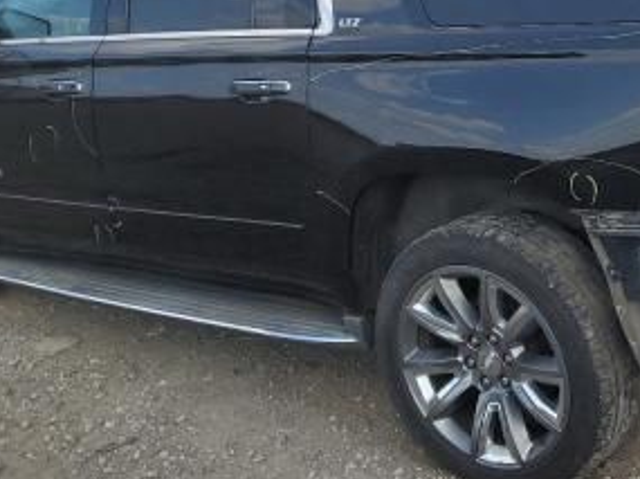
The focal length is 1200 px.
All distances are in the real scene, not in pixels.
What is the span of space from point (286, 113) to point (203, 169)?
0.46 m

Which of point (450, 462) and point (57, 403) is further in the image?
point (57, 403)

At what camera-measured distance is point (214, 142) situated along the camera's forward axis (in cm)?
397

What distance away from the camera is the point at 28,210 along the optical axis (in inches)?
191

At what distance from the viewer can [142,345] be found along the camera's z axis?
5051 millimetres

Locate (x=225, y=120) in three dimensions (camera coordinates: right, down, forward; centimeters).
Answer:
(-30, -39, 392)

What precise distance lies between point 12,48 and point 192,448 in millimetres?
1750

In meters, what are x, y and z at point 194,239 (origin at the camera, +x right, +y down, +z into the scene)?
(-0.43, 0.00, 4.21)

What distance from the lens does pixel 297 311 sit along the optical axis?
403cm

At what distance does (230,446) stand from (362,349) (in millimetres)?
571

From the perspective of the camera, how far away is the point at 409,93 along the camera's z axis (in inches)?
133

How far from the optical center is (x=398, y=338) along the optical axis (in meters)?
3.59

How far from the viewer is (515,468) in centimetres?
342

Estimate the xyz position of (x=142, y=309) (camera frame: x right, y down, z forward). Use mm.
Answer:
(-617, 239, 4348)

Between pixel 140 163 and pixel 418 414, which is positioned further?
pixel 140 163

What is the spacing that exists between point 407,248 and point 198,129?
2.91 ft

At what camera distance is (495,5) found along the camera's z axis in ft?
10.6

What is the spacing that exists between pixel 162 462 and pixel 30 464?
447mm

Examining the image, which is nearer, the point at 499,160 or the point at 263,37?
the point at 499,160

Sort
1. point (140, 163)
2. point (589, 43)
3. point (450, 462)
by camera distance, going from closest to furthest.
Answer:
1. point (589, 43)
2. point (450, 462)
3. point (140, 163)

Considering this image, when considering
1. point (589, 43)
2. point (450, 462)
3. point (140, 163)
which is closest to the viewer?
point (589, 43)

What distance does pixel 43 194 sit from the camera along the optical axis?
15.6 feet

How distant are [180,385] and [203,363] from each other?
20cm
